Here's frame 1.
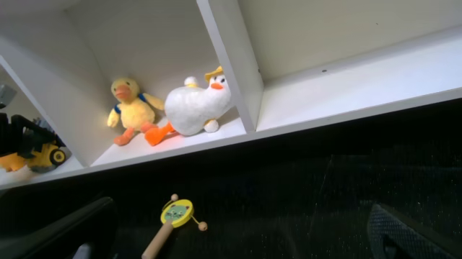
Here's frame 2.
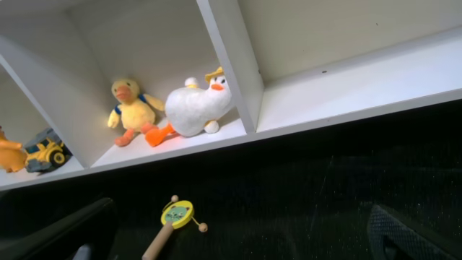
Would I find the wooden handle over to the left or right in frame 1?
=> left
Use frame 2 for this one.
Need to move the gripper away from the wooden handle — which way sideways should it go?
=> right
